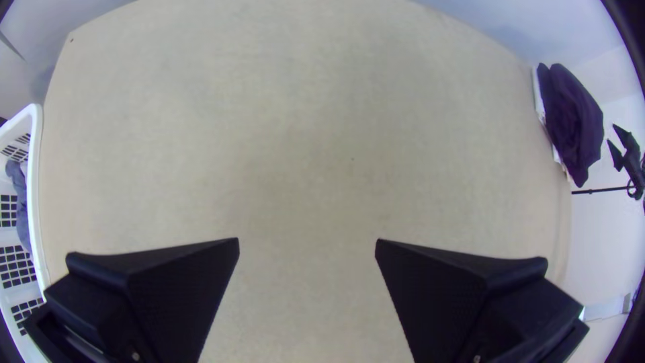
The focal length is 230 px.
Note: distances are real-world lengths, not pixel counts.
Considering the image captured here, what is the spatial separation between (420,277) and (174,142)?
0.667 ft

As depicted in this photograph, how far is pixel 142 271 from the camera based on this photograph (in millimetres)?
43

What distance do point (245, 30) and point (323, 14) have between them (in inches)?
3.68

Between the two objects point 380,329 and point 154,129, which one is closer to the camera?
point 154,129

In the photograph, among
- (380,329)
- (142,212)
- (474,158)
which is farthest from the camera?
(474,158)

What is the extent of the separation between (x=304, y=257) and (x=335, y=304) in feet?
0.186

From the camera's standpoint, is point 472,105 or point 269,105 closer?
point 269,105

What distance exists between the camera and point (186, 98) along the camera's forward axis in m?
0.183

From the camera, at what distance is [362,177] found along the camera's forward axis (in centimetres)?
20.8

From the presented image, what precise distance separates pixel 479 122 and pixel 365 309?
28.4cm

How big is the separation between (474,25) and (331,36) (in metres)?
0.356

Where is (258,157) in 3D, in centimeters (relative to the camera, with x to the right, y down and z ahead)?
(-4.0, -2.4, 19.2)

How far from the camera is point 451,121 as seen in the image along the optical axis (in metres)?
0.237

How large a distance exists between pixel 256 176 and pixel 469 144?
26.1 cm

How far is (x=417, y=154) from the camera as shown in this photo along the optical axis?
22.2 cm

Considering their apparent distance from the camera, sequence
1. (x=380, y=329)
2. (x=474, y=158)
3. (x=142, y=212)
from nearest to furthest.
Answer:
(x=142, y=212), (x=380, y=329), (x=474, y=158)

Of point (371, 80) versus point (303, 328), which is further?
point (371, 80)

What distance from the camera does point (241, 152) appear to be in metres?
0.189

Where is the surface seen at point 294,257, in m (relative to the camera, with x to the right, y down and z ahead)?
(-0.010, 0.061, 0.191)

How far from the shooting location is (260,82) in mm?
197

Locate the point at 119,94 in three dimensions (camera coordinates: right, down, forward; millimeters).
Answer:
(-194, -95, 169)

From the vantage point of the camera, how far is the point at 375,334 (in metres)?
0.200

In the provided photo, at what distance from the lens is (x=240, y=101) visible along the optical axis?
192mm
